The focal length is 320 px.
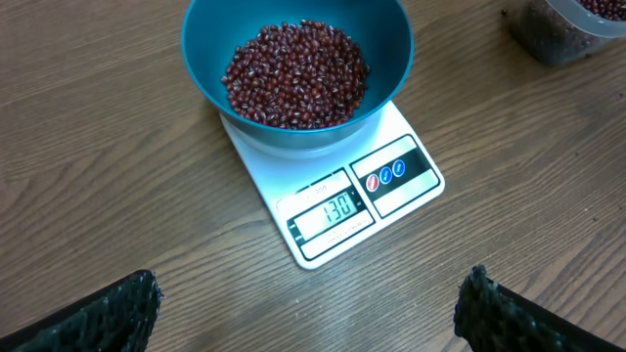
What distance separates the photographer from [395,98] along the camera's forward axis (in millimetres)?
334

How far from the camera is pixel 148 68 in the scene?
0.331 m

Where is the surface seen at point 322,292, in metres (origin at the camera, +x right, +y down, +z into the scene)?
(0.007, 0.095, 0.261)

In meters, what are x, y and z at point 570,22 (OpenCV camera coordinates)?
(0.245, -0.148, 0.300)

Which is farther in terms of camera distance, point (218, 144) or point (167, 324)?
point (218, 144)

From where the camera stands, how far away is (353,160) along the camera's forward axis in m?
0.281

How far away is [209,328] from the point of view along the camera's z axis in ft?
0.811

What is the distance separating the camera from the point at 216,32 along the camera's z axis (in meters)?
0.259

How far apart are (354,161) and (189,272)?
0.167 m

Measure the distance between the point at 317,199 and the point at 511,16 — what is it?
0.344m

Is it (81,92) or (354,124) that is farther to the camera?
(81,92)

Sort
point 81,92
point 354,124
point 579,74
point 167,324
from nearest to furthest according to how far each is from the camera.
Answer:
point 354,124 → point 167,324 → point 81,92 → point 579,74

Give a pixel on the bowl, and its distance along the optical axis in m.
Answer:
(210, 40), 0.254 m

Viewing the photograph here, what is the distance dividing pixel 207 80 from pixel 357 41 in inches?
5.54

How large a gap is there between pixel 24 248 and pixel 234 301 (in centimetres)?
18.0

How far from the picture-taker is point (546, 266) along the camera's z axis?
27.9 cm

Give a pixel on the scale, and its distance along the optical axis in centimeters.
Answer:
(265, 166), 27.4 centimeters

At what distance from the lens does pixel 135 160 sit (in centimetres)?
29.3

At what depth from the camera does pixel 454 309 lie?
262 millimetres
